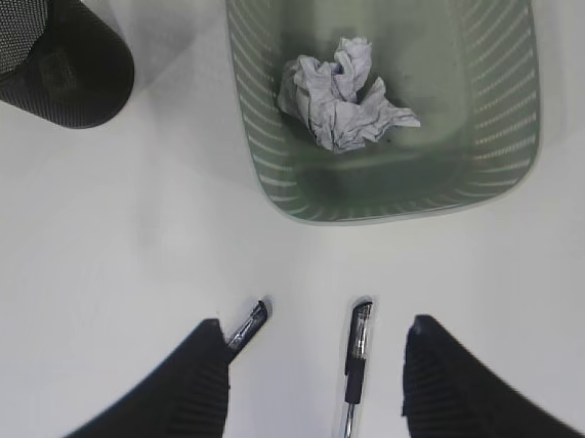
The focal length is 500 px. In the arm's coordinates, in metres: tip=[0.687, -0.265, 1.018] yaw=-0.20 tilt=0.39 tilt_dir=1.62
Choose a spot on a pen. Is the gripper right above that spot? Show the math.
Pen: pixel (359, 337)
Going straight down, the gripper lands at: (338, 246)
Gap right in the picture ≈ 0.014 m
Gap up in the picture ≈ -0.060 m
Picture right, in the arm's axes = (cos(yaw), sin(yaw)) = (cos(-0.20), sin(-0.20)) = (0.980, -0.199)
Picture up, in the arm's axes = (-sin(yaw), cos(yaw)) = (0.199, 0.980)
Move = gap right × picture right + gap up × picture up = 0.014 × (0.980, -0.199) + (-0.060) × (0.199, 0.980) = (0.002, -0.062) m
Goal = tip + move = (0.687, -0.265) + (0.002, -0.062) = (0.689, -0.327) m
Length of the move = √(0.002² + (-0.062)²) = 0.062 m
Lined up (within 0.02 m)? 0.062 ≥ 0.02, so no
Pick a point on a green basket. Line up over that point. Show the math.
Green basket: pixel (456, 60)
Going straight down, the gripper lands at: (338, 246)
Gap right in the picture ≈ 0.081 m
Gap up in the picture ≈ 0.126 m
Picture right, in the arm's axes = (cos(yaw), sin(yaw)) = (cos(-0.20), sin(-0.20)) = (0.980, -0.199)
Picture up, in the arm's axes = (-sin(yaw), cos(yaw)) = (0.199, 0.980)
Move = gap right × picture right + gap up × picture up = 0.081 × (0.980, -0.199) + 0.126 × (0.199, 0.980) = (0.104, 0.107) m
Goal = tip + move = (0.687, -0.265) + (0.104, 0.107) = (0.791, -0.158) m
Length of the move = √(0.104² + 0.107²) = 0.149 m
Lined up to begin with (within 0.02 m)? 0.149 ≥ 0.02, so no
